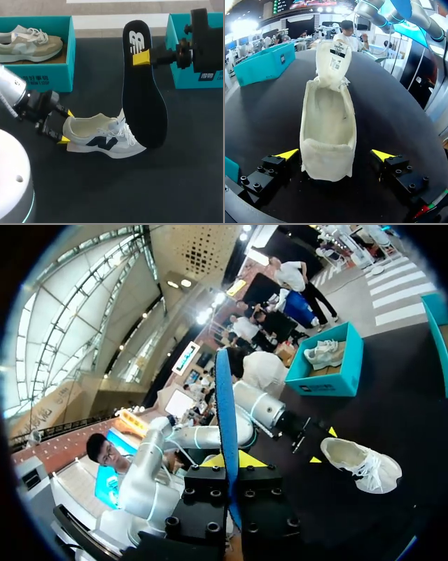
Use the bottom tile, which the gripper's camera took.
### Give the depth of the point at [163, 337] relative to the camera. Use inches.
232.6 in

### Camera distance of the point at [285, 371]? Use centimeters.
126.5 cm

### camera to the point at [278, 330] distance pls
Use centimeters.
266.0 cm

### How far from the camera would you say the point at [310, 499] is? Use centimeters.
37.0 cm

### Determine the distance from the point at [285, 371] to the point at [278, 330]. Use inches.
72.3 in

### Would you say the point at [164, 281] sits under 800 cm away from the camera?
yep

